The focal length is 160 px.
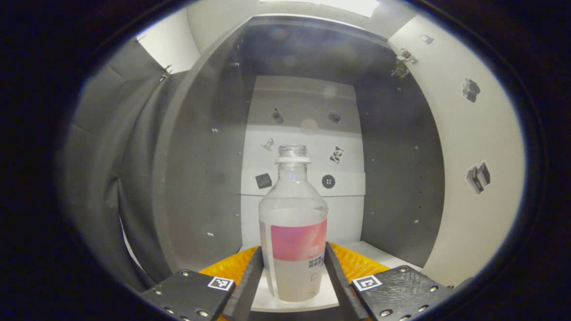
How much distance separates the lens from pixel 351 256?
95mm

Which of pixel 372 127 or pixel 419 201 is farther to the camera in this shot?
pixel 372 127

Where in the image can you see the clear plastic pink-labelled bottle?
[293,233]

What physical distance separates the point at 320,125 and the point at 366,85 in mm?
237

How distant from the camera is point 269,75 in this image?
0.52 meters

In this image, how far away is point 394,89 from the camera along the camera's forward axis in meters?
0.28

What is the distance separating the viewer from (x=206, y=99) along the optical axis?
0.18 meters

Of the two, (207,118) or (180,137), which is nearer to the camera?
(180,137)

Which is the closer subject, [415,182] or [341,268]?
[341,268]

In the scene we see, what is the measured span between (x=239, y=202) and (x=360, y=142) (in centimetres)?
42.4

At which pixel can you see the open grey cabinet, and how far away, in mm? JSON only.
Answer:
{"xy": [202, 175], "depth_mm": 193}

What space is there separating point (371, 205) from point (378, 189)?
0.06 metres

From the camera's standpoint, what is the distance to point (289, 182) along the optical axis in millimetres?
117

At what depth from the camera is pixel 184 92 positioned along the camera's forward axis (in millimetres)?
130

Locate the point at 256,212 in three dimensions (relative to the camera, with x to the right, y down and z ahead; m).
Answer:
(-0.082, 0.161, 0.396)

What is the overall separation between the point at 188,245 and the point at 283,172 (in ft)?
0.51

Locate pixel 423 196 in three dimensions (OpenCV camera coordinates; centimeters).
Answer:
(25.3, 7.2, 19.3)

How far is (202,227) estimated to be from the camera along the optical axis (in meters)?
0.18

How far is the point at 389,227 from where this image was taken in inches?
10.75
